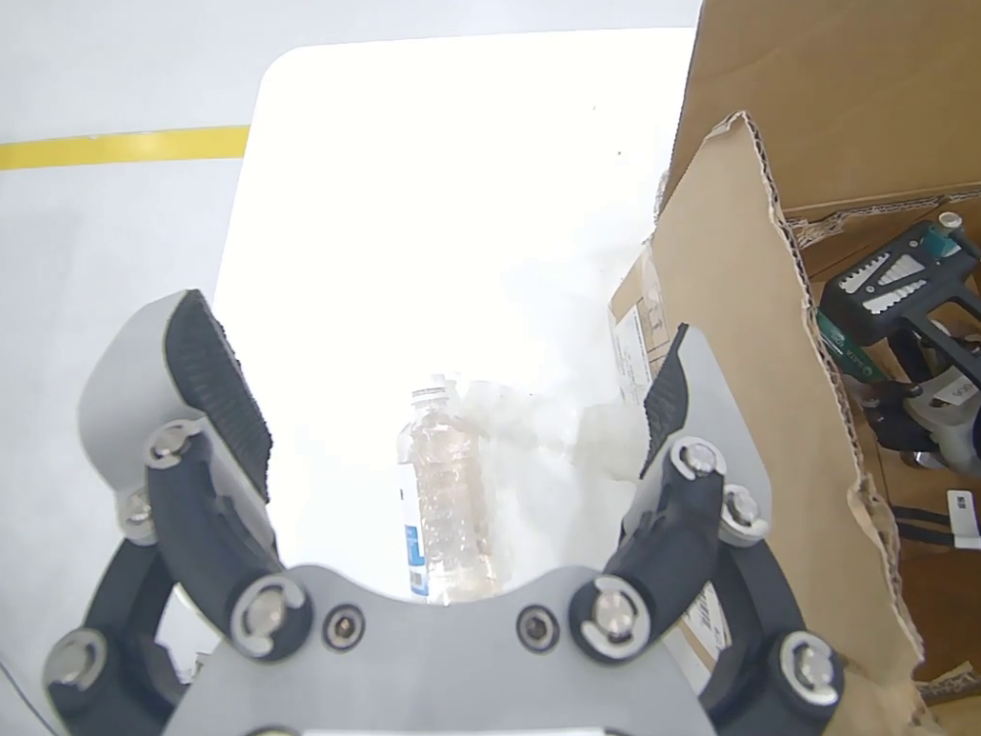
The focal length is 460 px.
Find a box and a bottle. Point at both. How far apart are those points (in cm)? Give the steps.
Box: pixel (900, 91), depth ≈ 17.5 cm
Bottle: pixel (450, 563), depth ≈ 34.1 cm
Difference in the image plane ≈ 34.0 cm
Depth difference = 34.1 - 17.5 = 16.6 cm
Distance = sqrt(difference in the image plane^2 + depth difference^2) = sqrt(34.0^2 + 16.6^2) = 37.8 cm
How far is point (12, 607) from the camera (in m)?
1.057
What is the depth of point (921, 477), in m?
0.325
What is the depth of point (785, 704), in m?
0.063
